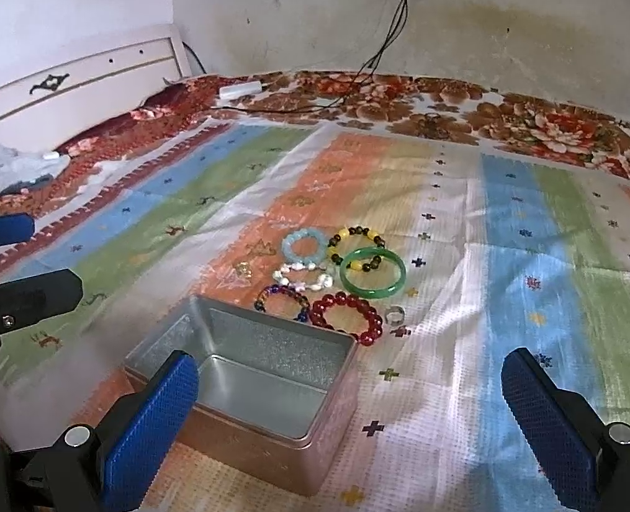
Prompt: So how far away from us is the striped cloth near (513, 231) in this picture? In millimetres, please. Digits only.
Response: 482

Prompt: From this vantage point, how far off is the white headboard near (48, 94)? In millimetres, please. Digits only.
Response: 847

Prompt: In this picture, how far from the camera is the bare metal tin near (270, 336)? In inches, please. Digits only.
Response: 11.0

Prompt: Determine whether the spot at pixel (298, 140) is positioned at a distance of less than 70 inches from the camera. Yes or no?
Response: Yes.

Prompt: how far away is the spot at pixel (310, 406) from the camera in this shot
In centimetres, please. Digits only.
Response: 27.5

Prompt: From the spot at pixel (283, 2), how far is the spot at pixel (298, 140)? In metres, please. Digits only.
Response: 0.667

